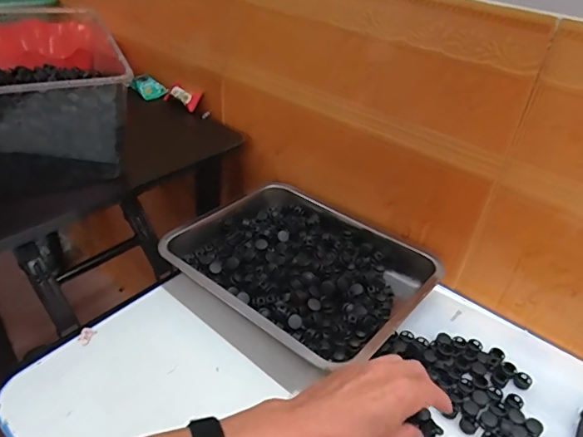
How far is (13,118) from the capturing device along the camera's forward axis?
56.5 centimetres

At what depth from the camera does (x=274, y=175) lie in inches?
30.27

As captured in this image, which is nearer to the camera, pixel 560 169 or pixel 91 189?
pixel 560 169

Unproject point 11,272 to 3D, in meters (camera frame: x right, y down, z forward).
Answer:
(-0.806, 0.157, 1.359)

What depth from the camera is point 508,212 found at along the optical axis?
1.821 ft

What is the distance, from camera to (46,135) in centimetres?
56.2

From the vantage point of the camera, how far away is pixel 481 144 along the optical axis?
0.544 meters

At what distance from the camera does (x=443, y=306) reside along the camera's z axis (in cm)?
60.4

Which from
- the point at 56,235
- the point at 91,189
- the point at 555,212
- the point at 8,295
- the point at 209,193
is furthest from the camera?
the point at 56,235

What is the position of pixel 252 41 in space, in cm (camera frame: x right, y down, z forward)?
(-5.9, -26.6, 70.9)

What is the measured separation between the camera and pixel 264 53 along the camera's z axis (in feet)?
2.294

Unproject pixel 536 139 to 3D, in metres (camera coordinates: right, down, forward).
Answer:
(0.256, -0.082, 0.496)

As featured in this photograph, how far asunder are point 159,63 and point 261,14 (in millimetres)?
270

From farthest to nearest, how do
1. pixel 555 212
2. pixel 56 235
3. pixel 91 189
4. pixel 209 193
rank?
pixel 56 235 > pixel 209 193 > pixel 91 189 > pixel 555 212

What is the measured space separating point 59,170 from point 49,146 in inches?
1.33

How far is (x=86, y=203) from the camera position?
584 mm

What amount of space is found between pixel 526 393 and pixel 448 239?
0.666 feet

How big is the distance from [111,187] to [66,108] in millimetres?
108

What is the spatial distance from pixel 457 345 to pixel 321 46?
0.415 m

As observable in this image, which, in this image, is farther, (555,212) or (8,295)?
(8,295)

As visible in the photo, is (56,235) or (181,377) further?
(56,235)

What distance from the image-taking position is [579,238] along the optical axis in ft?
1.708

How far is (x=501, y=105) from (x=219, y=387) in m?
0.428
